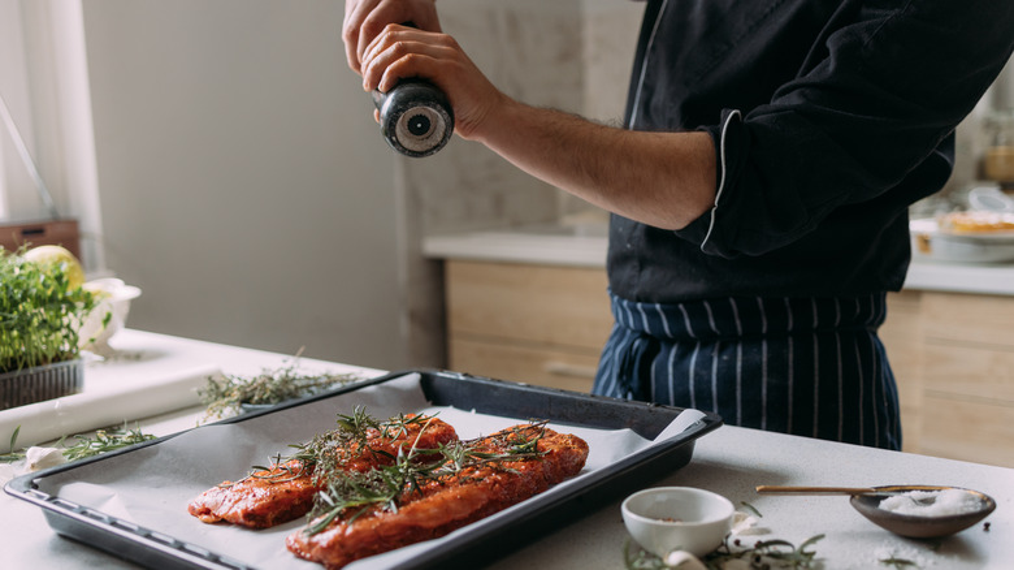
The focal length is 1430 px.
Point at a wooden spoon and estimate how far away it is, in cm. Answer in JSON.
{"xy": [900, 519], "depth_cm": 101.4}
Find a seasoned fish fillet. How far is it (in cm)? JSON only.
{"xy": [299, 475], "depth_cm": 111.6}
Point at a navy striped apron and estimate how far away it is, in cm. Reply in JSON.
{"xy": [761, 363], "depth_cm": 148.6}
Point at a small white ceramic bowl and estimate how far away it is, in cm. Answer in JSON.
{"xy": [677, 519], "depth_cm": 102.4}
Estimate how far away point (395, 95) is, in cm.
118.8
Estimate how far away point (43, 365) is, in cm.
142.1
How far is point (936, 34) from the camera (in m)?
1.24
